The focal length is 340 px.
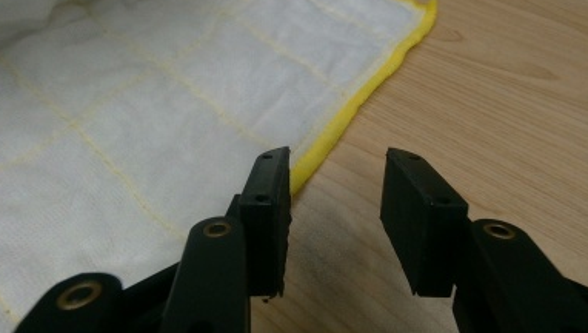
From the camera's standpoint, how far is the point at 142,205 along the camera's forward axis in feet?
0.403

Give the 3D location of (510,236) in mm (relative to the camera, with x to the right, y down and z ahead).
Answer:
(42, 14, 64)

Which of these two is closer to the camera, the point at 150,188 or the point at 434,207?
the point at 434,207

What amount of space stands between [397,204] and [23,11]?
21.4cm

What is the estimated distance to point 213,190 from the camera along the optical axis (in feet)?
0.418

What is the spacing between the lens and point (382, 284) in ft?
0.365

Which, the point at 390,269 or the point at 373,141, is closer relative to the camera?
the point at 390,269

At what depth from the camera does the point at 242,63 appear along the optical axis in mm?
160

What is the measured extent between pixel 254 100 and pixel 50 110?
0.087m

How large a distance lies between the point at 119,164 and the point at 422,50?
0.509 ft

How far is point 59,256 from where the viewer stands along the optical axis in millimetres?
112

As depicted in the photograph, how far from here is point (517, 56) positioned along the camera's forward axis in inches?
6.86

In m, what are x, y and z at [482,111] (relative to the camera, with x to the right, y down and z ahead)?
(0.088, -0.026, 0.153)

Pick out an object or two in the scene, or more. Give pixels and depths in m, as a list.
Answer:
- cloth (133,93): 0.149 m

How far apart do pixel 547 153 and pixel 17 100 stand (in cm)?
23.2

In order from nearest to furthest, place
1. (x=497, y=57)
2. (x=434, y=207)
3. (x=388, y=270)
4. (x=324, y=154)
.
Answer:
1. (x=434, y=207)
2. (x=388, y=270)
3. (x=324, y=154)
4. (x=497, y=57)

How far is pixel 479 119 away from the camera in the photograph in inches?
5.92

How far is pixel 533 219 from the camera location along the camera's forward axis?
0.410 ft
